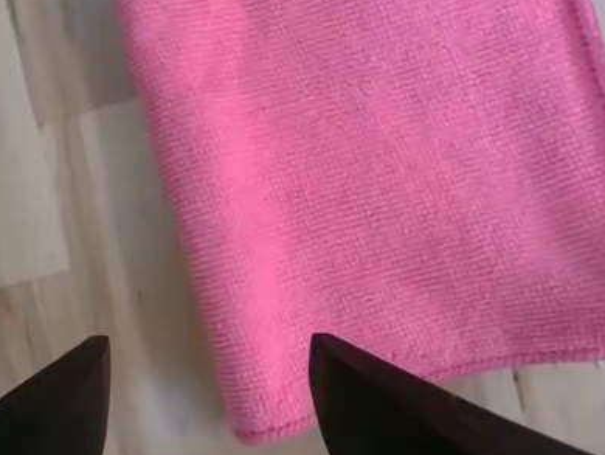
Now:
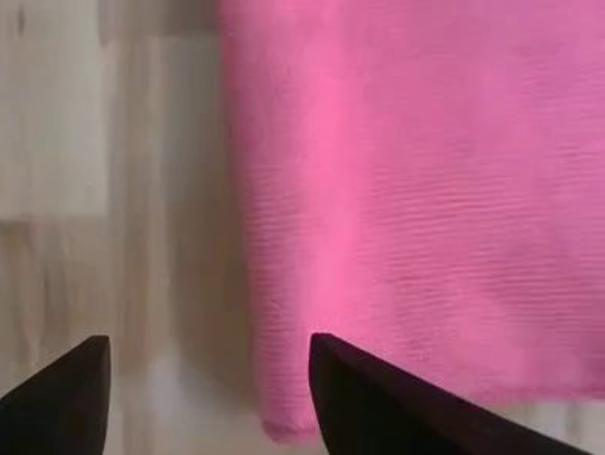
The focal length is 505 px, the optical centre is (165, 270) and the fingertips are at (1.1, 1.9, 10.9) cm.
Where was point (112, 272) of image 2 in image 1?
[83, 318]
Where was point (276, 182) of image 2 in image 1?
[205, 219]
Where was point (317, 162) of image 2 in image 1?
[237, 197]
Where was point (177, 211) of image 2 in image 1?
[130, 256]
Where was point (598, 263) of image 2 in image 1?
[498, 245]
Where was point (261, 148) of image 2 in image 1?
[188, 192]
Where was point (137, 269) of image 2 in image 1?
[104, 312]
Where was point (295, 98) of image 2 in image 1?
[211, 145]
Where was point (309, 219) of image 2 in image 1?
[239, 246]
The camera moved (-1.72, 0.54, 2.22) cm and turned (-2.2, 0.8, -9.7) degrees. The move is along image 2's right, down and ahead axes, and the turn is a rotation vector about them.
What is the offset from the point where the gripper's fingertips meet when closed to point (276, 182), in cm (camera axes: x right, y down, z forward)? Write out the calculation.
Same point in image 1: (205, 219)
Lens distortion: small
Corrected for the turn = (205, 219) rotated by (2.2, -0.8, 9.7) degrees = (208, 206)
Disparity in x = 208 − 276 = -68 px
Pixels from centre = 208 − 165 = 43 px
Depth = (focal length × move right − pixels from centre × move ahead) / disparity = (505 × (-1.72) − 43 × 2.22) / (-68) = (-868.6 − 95.46) / (-68) = -964.06 / (-68) = 14.2 cm
Right of the camera = (x − centre x) × depth / focal length = (276 − 165) × 14.2 / 505 = 3.1 cm
Down from the camera = (y − centre y) × depth / focal length = (182 − 270) × 14.2 / 505 = -2.5 cm
Offset = (right, down, depth) − fingertips = (3.1, -2.5, 14.2) − (1.1, 1.9, 10.9) = (2.0, -4.4, 3.3) cm
Between the fingers? no
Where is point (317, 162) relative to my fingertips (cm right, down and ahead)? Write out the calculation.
Same point in image 1: (237, 197)
Lens distortion: small
Corrected for the turn = (237, 197) rotated by (2.2, -0.8, 9.7) degrees = (243, 190)
Disparity in x = 243 − 317 = -74 px
Pixels from centre = 243 − 165 = 78 px
Depth = (focal length × move right − pixels from centre × move ahead) / disparity = (505 × (-1.72) − 78 × 2.22) / (-74) = (-868.6 − 173.16) / (-74) = -1041.76 / (-74) = 14.1 cm
Right of the camera = (x − centre x) × depth / focal length = (317 − 165) × 14.1 / 505 = 4.2 cm
Down from the camera = (y − centre y) × depth / focal length = (162 − 270) × 14.1 / 505 = -3.0 cm
Offset = (right, down, depth) − fingertips = (4.2, -3.0, 14.1) − (1.1, 1.9, 10.9) = (3.1, -4.9, 3.2) cm
Between the fingers? no
